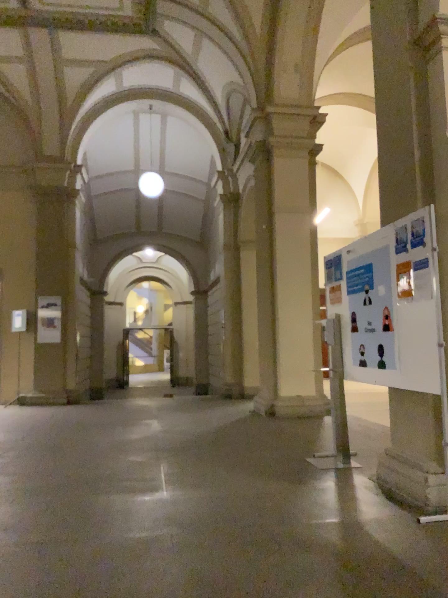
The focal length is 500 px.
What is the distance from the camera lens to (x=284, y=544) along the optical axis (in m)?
2.67

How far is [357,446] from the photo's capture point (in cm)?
491

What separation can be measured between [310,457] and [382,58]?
3475 millimetres

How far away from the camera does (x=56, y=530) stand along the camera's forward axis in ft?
9.63

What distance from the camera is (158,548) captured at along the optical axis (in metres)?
2.65

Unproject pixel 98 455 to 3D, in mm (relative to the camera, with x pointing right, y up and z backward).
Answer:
(-1198, -1561, -4777)

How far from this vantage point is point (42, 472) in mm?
4250

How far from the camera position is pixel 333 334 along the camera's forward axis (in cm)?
487

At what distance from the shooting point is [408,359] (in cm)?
354

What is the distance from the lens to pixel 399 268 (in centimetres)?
356

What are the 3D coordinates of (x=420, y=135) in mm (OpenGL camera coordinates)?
(1391, 1108, -3520)

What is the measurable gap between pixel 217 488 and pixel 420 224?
2.39 metres

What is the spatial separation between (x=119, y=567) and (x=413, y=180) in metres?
3.03

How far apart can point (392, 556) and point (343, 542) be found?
267mm

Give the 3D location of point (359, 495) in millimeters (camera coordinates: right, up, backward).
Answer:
(951, -1414, -3479)

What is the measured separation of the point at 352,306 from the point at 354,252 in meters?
0.47

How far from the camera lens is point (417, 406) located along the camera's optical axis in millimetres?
3523
